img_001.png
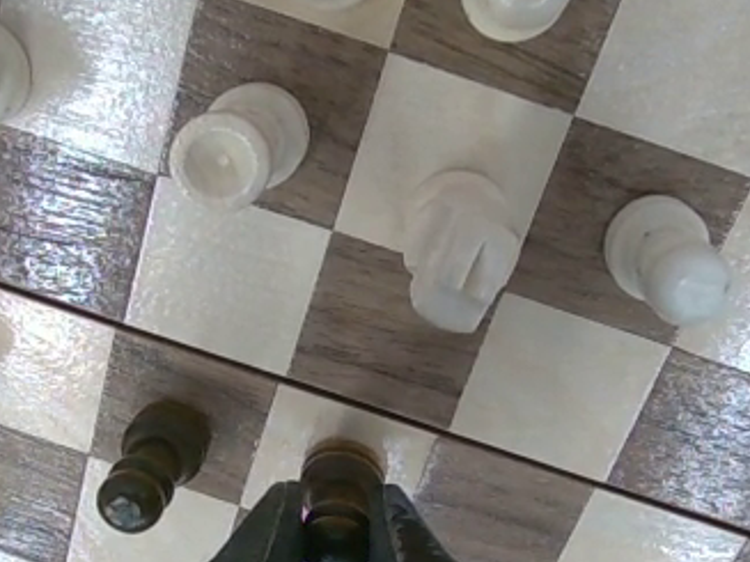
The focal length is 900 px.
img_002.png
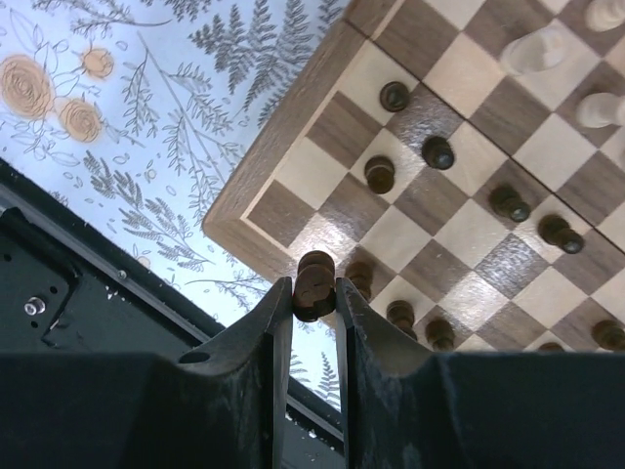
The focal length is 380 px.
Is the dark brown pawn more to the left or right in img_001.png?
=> left
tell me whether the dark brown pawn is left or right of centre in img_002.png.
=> right
